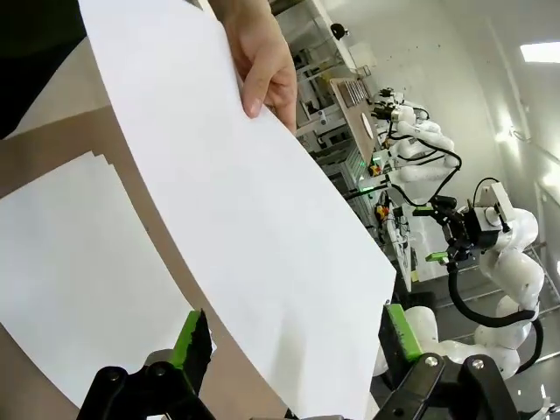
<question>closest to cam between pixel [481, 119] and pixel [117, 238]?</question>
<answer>Pixel [117, 238], I think.</answer>
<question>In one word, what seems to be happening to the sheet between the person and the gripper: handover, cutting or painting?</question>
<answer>Handover</answer>
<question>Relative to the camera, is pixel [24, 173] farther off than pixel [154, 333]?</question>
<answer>No</answer>
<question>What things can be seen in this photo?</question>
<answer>A hand, white sheets, a brown table surface, black and green gripper fingers, white robot arms and ceiling lights are in view.</answer>
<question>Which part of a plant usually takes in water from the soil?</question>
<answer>The roots</answer>
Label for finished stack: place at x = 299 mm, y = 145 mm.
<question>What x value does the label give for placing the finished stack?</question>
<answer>299 mm</answer>
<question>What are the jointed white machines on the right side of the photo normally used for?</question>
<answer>They are robot arms, normally used to pick up, move and handle objects automatically.</answer>
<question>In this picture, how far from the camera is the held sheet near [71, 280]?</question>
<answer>0.28 m, roughly.</answer>
